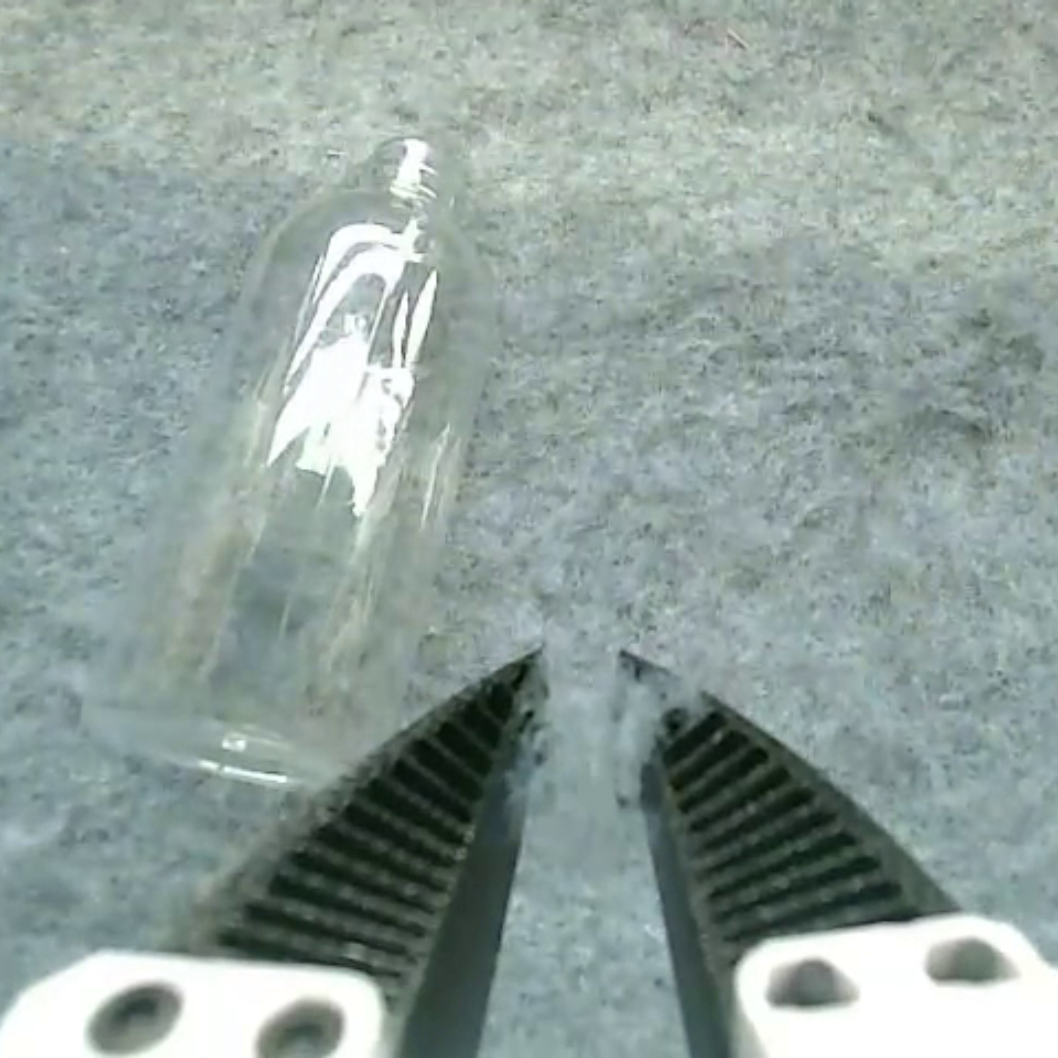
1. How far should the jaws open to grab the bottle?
49 millimeters
